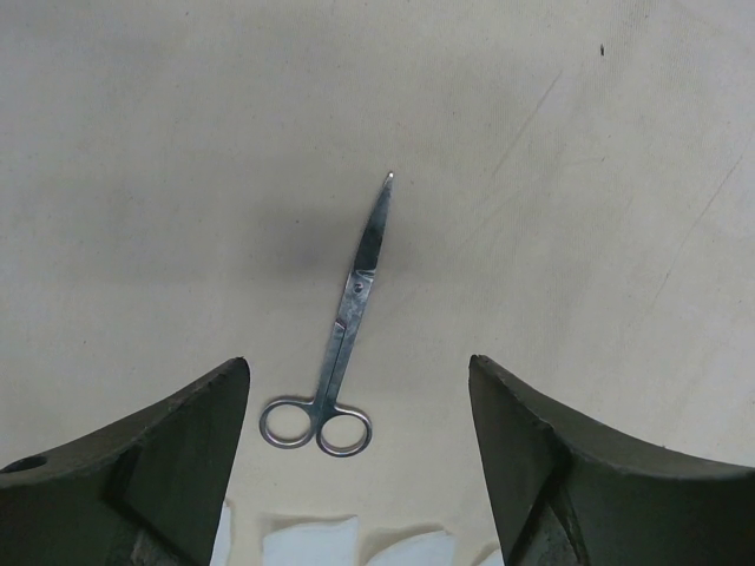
Only counting the approach direction, the steel scissors @ (321,409) is forward of the fingertip plane by 0.018 m.
The arm's lateral step to align the jaws with the steel scissors @ (321,409) is 0.021 m to the left.
